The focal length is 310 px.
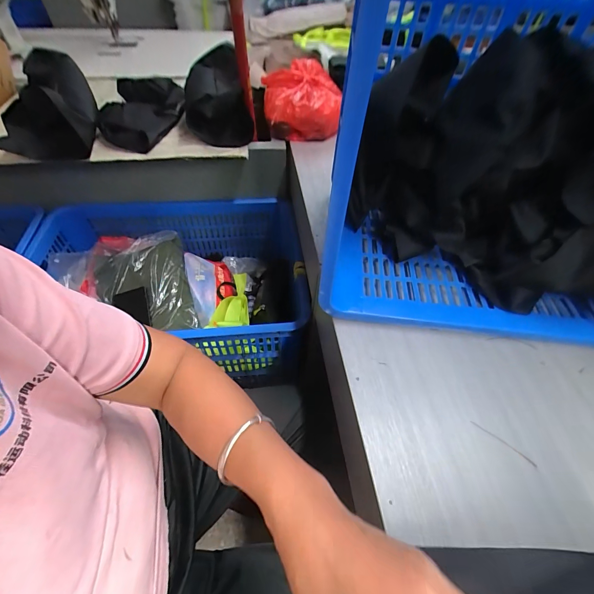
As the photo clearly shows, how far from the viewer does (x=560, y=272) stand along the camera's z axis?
400mm

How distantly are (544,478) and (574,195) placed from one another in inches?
13.51

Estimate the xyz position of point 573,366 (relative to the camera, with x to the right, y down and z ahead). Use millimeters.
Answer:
(360, 91, 408)

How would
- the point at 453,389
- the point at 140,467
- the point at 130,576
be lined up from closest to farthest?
the point at 130,576 → the point at 140,467 → the point at 453,389

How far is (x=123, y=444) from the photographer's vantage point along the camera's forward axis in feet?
1.115

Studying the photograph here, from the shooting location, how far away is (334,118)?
72.7 centimetres

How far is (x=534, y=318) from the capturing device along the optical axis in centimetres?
43.8

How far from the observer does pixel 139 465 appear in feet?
1.126

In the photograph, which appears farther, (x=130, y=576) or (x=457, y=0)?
(x=457, y=0)

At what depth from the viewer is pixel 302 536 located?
0.622 feet

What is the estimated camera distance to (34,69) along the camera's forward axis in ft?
2.112

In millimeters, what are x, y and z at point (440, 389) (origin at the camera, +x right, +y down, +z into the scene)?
(174, 112, 380)

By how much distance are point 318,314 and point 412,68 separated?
1.208 feet

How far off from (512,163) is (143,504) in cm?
56.9

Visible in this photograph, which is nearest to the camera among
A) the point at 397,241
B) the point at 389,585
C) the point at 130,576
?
the point at 389,585

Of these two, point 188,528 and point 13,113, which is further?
point 13,113

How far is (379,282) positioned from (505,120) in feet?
0.804

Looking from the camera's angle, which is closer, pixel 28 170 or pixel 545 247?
pixel 545 247

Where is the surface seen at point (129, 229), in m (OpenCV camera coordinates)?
(-0.444, -0.180, 0.830)

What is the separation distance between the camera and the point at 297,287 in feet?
2.243

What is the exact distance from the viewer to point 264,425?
27.0 centimetres

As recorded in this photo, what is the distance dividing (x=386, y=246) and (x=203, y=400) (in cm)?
36.0

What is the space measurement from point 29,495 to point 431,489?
33.7 centimetres
